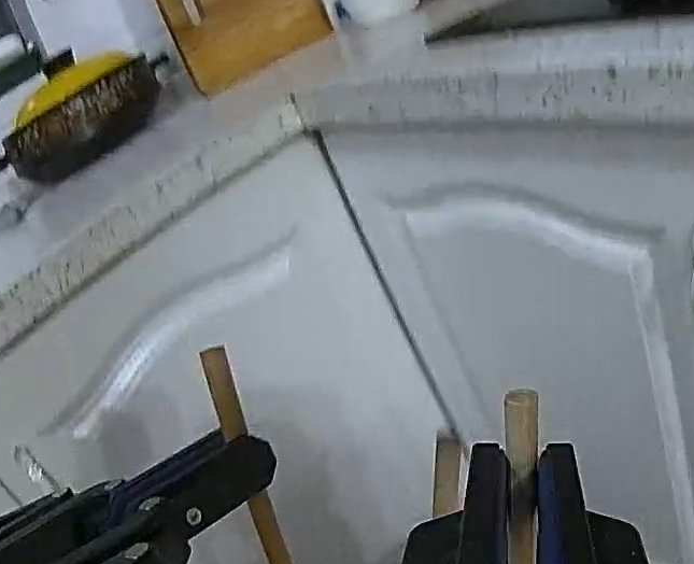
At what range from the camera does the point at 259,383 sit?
701mm

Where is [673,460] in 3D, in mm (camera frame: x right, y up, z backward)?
(302, -171, -556)

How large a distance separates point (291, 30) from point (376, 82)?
17.99 inches

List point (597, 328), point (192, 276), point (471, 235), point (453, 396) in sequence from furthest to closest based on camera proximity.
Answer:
point (453, 396) → point (192, 276) → point (471, 235) → point (597, 328)

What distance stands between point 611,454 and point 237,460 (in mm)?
540

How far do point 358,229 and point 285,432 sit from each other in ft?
0.784

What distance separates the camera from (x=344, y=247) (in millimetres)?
735

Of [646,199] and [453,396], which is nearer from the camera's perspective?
[646,199]

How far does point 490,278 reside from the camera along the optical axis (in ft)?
1.999

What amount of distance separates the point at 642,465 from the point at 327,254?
0.400 m

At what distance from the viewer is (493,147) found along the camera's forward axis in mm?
496

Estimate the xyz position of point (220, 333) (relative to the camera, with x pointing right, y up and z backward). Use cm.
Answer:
(-13.0, -5.0, -66.4)

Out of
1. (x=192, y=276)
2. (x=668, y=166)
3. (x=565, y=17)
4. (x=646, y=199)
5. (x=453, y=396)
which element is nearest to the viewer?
(x=668, y=166)

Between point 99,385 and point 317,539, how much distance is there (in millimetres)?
345

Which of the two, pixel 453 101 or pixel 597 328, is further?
pixel 597 328

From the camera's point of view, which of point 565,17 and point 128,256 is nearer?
point 565,17

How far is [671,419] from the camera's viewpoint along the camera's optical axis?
52.1cm

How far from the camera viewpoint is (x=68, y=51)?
2.864 ft

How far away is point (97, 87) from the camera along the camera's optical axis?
821 mm

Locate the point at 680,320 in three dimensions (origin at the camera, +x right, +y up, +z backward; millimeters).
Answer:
(246, -29, -448)

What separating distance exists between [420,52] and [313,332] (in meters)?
0.324

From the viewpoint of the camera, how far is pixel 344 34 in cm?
86.6

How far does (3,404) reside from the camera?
53.6cm
